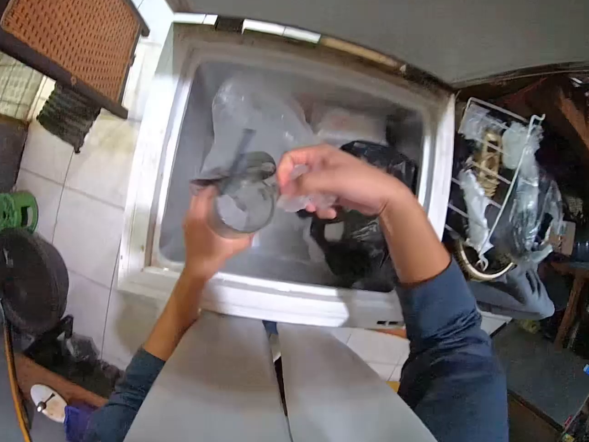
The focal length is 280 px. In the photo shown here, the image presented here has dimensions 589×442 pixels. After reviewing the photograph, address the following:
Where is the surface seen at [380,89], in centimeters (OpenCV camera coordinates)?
(16.4, -23.7, 45.8)

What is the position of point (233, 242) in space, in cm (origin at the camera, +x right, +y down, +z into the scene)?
(-8.1, 3.0, 37.0)

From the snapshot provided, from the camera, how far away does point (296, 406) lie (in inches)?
7.86

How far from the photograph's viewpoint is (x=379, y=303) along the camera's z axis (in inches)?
18.71

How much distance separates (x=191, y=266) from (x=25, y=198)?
140.8 centimetres

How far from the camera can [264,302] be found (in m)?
0.42

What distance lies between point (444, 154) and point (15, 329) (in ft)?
6.17

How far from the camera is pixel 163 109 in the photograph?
0.38m

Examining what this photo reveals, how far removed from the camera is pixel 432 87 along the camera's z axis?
0.45 m

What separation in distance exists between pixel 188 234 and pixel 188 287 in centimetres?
7.2

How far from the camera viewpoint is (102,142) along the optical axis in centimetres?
106.4

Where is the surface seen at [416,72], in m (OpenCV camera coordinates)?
(0.237, -0.270, 0.437)

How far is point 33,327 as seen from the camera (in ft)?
2.91

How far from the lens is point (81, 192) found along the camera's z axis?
1.08 m

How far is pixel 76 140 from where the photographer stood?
1.04 meters

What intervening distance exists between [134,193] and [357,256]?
1.327ft
